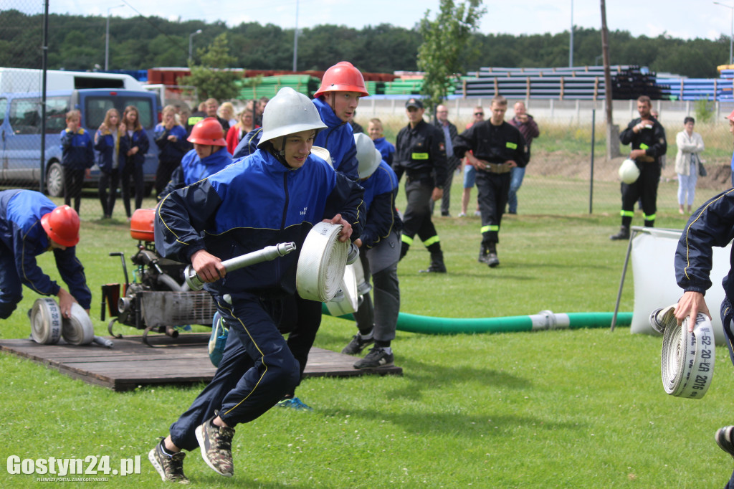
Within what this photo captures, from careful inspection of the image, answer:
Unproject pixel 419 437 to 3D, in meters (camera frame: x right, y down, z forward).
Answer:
(0.31, 1.15, 9.76)

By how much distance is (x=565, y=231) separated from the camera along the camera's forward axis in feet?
105

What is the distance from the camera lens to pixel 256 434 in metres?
9.68

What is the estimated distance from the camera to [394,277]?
12.9 m

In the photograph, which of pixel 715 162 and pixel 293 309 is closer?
pixel 293 309

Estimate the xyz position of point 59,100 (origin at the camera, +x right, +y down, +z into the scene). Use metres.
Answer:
(-7.00, -3.28, 37.40)

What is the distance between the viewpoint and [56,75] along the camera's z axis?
42.5 metres

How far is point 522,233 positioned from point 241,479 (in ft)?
77.1

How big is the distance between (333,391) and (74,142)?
64.5 feet

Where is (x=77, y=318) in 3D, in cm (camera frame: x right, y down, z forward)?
(-234, 60, 1321)

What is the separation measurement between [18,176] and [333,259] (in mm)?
26648

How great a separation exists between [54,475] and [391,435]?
2286mm

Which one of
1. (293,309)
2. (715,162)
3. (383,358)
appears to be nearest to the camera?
(293,309)

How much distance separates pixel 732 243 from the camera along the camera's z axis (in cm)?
770

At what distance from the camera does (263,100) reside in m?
30.9

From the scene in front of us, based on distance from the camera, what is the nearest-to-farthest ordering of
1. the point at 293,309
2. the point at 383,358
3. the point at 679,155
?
the point at 293,309, the point at 383,358, the point at 679,155

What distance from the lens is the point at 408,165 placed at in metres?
22.4

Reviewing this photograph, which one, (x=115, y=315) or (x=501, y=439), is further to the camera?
(x=115, y=315)

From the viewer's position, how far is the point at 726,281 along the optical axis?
301 inches

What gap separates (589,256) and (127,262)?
7.31 metres

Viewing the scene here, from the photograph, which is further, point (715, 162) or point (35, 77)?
point (715, 162)

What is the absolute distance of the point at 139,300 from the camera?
13.4m

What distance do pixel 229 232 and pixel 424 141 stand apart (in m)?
14.3
